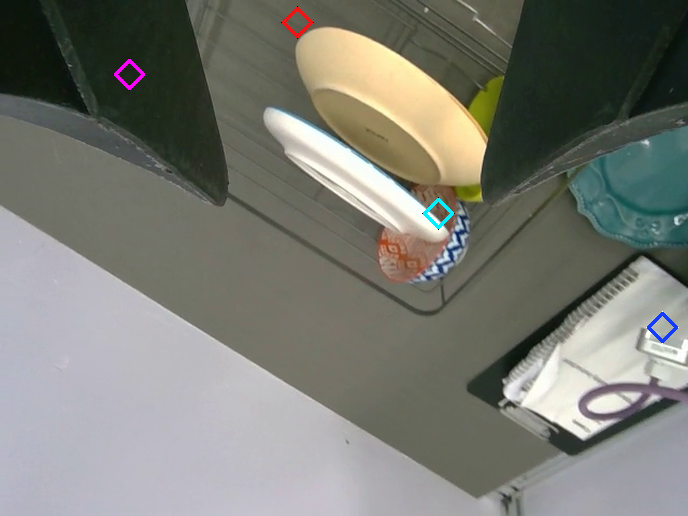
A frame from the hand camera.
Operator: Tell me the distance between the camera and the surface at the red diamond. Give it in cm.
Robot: 44.3
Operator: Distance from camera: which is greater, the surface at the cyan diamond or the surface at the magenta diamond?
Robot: surface at the cyan diamond
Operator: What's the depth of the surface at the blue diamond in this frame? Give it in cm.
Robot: 50.6
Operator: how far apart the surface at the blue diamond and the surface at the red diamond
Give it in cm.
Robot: 55.4
